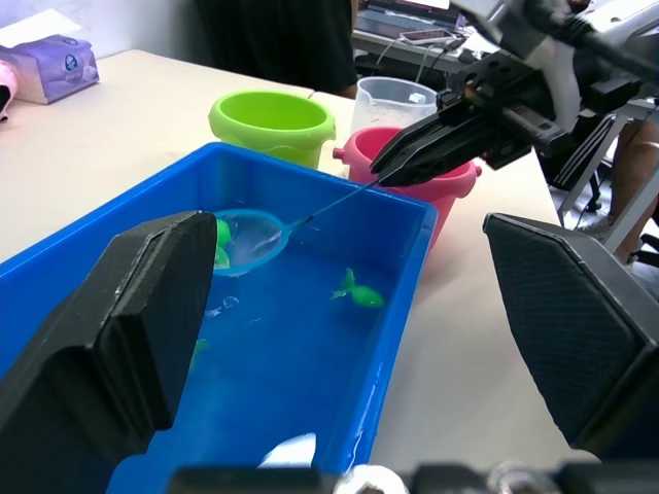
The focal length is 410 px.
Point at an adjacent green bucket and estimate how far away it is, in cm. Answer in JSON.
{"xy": [291, 136], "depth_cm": 33.3}
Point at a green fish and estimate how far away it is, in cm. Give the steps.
Position in the image: (365, 295)
Edge pixels: (343, 285), (379, 307)
Size in the image = √((379 − 343)² + (307 − 285)²) = 42 px
Actual size ≈ 3.1 cm
Distance from the camera = focal length × actual size ÷ size in the image = 410 × 3.1 ÷ 42 = 30.3 cm
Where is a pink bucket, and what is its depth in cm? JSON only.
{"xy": [451, 185], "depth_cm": 27.1}
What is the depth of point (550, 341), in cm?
7.3
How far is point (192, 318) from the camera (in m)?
0.08
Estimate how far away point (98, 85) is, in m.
0.61
